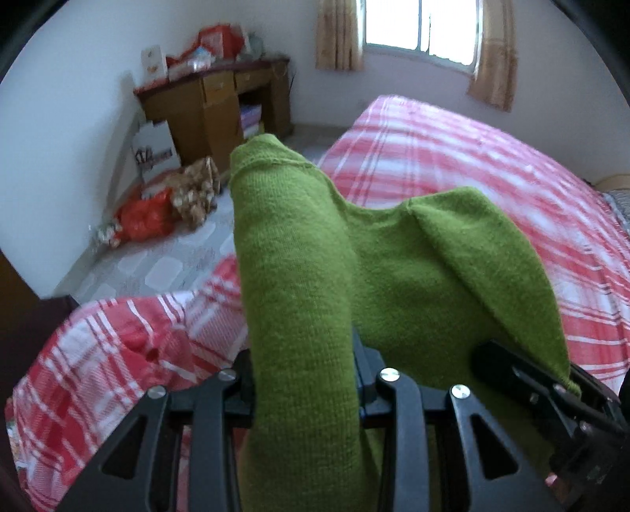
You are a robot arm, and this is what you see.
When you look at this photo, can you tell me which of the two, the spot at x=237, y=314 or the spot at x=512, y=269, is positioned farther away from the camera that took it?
The spot at x=237, y=314
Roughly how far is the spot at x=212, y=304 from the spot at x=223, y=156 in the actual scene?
Approx. 133.6 cm
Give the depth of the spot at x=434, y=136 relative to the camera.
Approx. 47.7 cm
